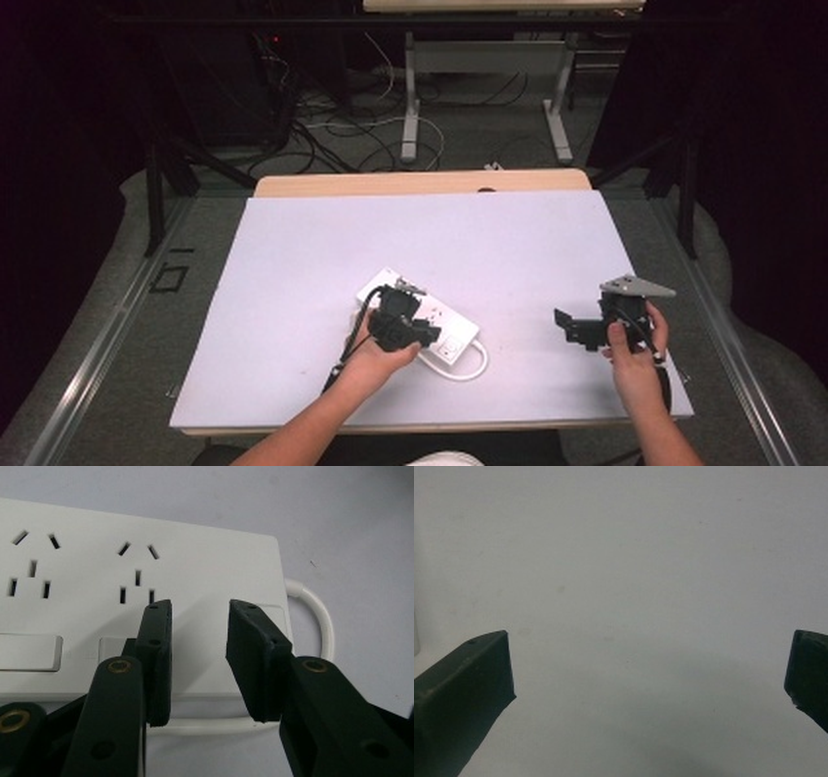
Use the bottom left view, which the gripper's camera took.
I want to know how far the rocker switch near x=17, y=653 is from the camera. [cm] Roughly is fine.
10 cm

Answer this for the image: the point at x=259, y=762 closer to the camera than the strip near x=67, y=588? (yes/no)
No

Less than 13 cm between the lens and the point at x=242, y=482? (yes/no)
No

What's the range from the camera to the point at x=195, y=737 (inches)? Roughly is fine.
5 in

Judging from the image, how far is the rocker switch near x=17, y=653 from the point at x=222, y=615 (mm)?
86 mm

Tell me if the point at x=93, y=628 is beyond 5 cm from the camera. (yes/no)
Yes

